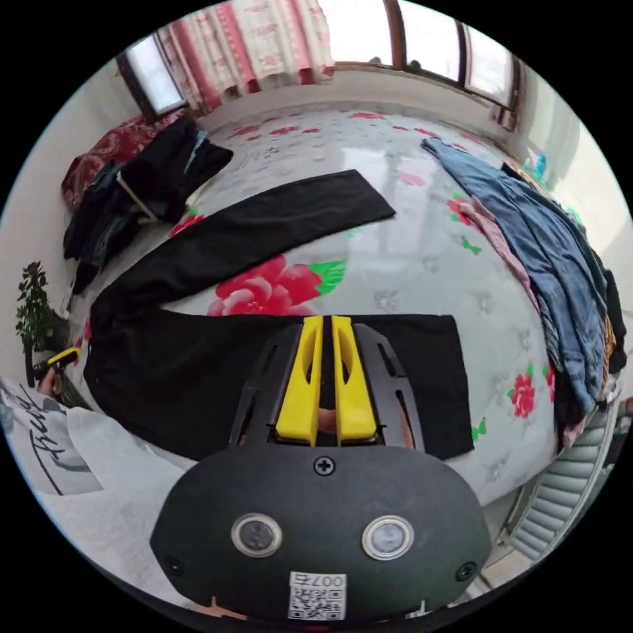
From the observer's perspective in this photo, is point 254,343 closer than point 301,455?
No

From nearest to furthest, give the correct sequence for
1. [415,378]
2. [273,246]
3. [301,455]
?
[301,455]
[415,378]
[273,246]

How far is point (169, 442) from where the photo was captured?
8.03 inches

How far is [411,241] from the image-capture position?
287 mm

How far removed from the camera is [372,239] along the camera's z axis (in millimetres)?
296

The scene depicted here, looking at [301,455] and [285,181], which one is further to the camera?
[285,181]

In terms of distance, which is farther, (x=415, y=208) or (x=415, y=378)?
(x=415, y=208)

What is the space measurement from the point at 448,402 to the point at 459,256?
25.3 cm

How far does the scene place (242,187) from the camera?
0.42m

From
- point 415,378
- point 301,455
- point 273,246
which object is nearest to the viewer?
point 301,455

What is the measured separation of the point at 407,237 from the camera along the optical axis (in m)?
0.29

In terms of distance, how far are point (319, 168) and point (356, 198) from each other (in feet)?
0.62

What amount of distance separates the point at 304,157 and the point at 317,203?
29.1 centimetres

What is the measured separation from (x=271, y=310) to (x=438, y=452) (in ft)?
1.01

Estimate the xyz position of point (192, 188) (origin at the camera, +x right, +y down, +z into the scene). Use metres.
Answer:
(-0.386, -0.409, 0.400)

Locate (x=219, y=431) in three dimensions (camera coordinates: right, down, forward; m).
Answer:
(-0.141, 0.155, 0.215)

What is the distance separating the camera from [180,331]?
0.28 meters

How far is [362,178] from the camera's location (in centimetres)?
36.5

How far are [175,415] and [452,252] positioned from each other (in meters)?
0.55

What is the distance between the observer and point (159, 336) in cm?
27.8

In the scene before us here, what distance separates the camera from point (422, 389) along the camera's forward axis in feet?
0.68

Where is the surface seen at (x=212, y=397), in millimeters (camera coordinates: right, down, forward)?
(-155, 111, 233)

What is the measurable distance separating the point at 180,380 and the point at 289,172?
55.7cm
